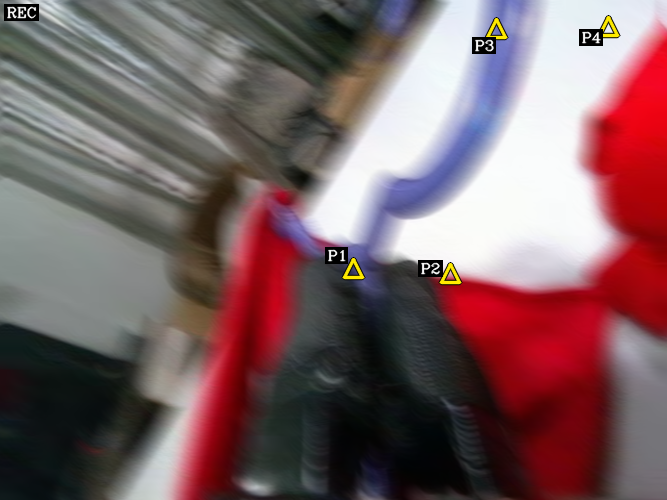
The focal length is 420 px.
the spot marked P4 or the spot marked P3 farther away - the spot marked P4
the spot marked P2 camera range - 27.8 cm
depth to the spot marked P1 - 9.2 cm
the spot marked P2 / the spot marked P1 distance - 20.1 cm
